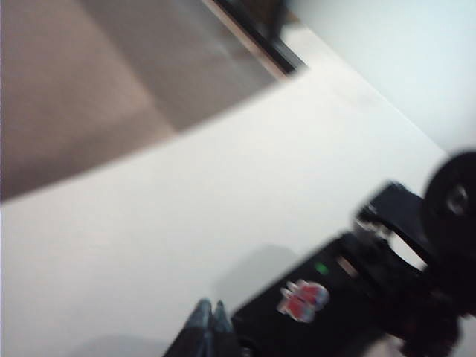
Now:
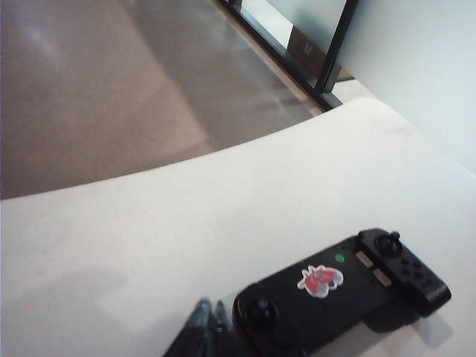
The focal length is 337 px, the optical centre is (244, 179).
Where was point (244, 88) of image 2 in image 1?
[188, 39]
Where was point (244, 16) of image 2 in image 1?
out of view
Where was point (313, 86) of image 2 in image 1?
[263, 35]
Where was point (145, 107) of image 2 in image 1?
[76, 67]
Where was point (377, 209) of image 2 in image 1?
[352, 198]
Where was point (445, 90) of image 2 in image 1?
[400, 40]
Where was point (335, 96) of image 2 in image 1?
[285, 44]
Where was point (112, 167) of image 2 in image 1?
[46, 142]
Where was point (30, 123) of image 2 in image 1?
out of view
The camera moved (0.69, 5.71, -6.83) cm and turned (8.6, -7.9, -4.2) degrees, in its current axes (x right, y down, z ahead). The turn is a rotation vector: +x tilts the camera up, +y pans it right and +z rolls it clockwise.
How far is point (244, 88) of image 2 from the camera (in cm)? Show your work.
In image 1: (188, 39)
Lens distortion: small
Corrected for the turn = (188, 39) rotated by (-8.6, 7.9, 4.2) degrees = (245, 95)
Disparity in y = 95 - 88 = 7 px, too small to triangulate
Depth by eye ≈ 179.7 cm
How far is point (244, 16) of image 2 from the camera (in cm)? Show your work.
In image 1: out of view, so can't triangulate
Depth by eye ≈ 219.1 cm
